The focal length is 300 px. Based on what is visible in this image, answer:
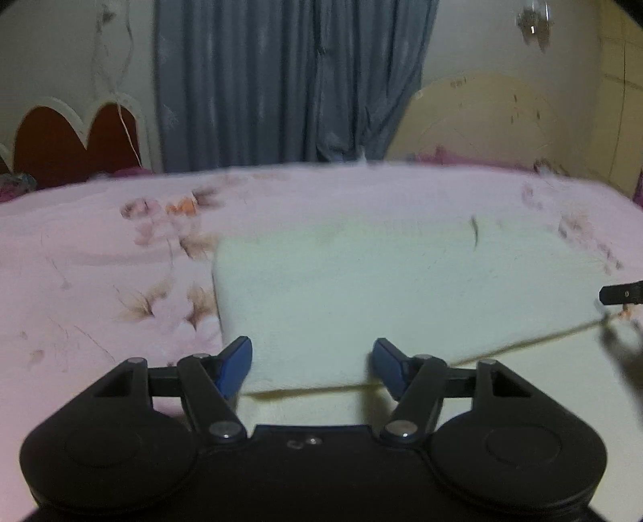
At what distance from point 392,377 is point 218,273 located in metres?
0.15

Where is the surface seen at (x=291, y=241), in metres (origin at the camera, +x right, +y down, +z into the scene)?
(-0.020, -0.027, 0.253)

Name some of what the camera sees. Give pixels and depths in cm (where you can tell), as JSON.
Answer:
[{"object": "bedspread", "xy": [93, 281], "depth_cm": 20.1}, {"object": "cloth", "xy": [382, 289]}]

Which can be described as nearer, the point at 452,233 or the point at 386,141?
the point at 452,233

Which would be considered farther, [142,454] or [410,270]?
[410,270]

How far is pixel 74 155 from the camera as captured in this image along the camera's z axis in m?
1.12

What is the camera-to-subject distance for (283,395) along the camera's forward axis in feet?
0.45

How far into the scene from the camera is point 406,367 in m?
0.10

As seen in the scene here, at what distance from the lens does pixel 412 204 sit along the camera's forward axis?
33.7 centimetres

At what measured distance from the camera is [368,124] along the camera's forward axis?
134.1cm

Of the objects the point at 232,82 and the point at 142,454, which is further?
the point at 232,82

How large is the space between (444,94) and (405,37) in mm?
381

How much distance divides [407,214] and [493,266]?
113 mm

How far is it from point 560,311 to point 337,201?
257 millimetres

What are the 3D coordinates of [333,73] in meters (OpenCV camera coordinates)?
(0.093, -0.952, 1.193)

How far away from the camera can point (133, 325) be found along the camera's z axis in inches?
6.83

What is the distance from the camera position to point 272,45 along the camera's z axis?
1.06 metres

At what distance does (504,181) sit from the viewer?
1.480 feet
